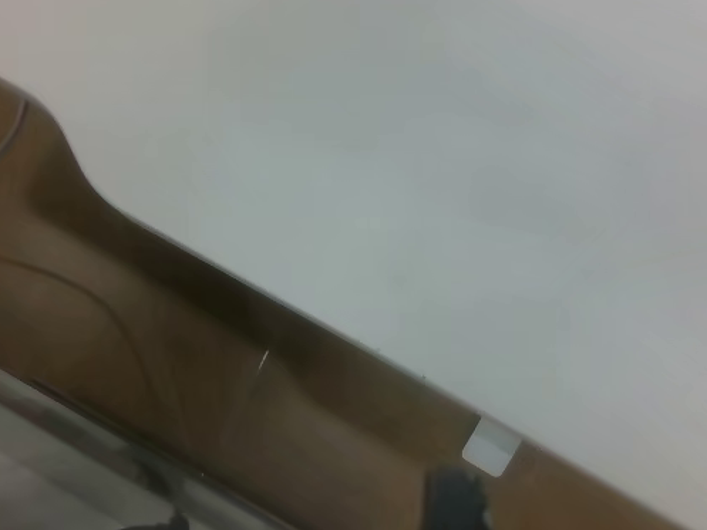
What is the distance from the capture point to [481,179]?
0.379m

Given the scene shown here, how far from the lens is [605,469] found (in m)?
0.362

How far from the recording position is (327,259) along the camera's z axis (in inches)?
14.64

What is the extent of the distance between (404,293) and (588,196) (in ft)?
0.297

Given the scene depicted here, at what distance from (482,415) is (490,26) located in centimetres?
17.2

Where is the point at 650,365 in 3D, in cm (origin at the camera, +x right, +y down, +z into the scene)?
(12.6, 4.3, 36.8)

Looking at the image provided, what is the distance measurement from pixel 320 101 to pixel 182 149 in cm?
6.4

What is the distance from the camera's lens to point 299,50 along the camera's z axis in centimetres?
38.8

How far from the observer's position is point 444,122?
0.383 m

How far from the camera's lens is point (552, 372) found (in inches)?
14.46

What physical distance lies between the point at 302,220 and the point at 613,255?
135mm

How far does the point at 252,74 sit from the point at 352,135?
5.2 cm

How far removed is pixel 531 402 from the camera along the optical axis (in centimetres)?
36.5

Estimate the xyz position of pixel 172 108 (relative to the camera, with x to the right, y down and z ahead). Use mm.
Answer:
(-79, -68, 381)

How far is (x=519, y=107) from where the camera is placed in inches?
15.14

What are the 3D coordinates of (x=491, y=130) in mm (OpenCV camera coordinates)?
(61, -59, 383)

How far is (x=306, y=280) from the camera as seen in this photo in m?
0.370

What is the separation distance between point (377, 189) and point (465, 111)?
52 millimetres
